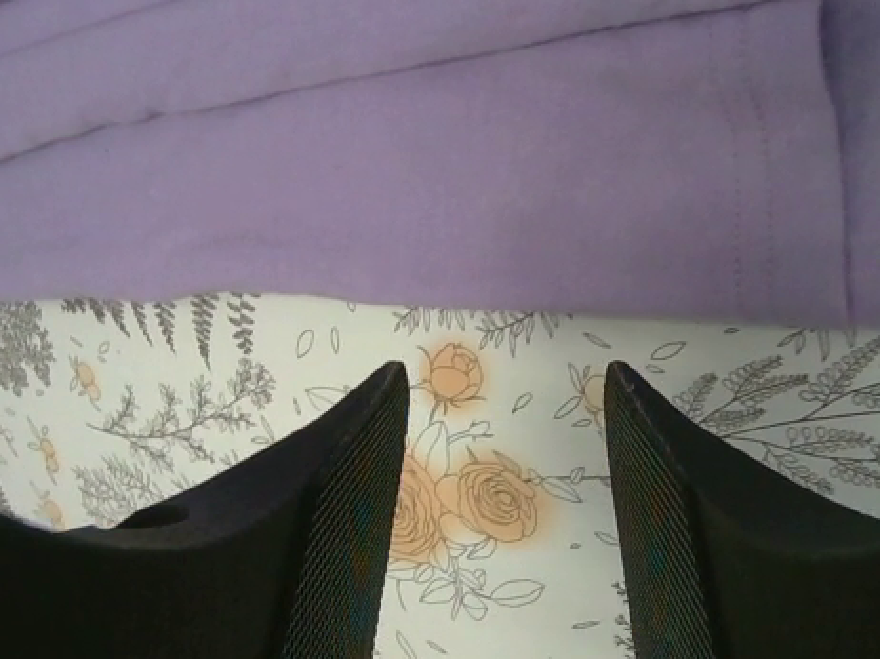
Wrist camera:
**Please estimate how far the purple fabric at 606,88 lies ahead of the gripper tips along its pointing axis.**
5.5 centimetres

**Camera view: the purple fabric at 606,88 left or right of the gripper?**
right

